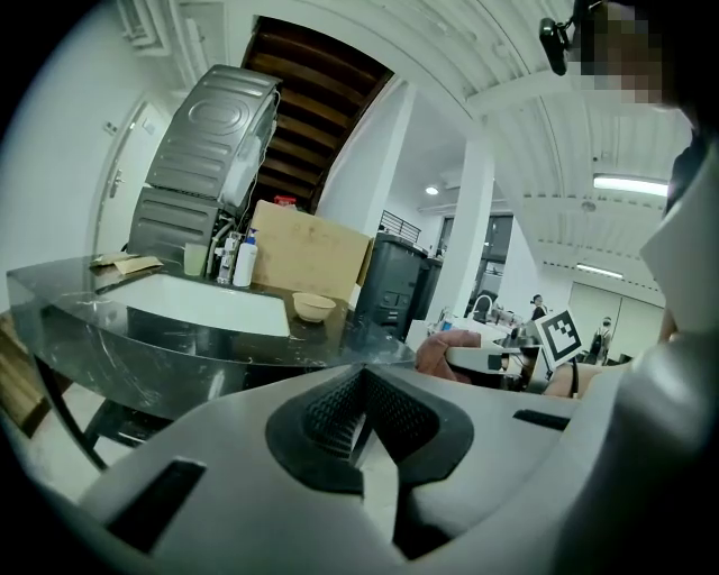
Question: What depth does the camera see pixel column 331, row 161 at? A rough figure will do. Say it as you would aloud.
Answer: One hundred eighty centimetres.

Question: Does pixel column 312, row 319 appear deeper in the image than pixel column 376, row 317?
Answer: Nope.

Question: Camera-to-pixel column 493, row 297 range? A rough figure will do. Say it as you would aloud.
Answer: Two hundred fifty-seven centimetres.

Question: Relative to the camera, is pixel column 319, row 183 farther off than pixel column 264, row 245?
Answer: Yep.

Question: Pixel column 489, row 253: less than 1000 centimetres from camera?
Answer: Yep.

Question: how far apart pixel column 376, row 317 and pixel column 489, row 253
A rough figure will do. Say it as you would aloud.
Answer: Five hundred forty-seven centimetres.

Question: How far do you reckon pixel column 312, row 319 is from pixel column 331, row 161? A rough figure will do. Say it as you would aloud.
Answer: Two hundred twelve centimetres.

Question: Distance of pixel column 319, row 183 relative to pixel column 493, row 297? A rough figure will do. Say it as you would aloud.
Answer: Three hundred thirty-nine centimetres.

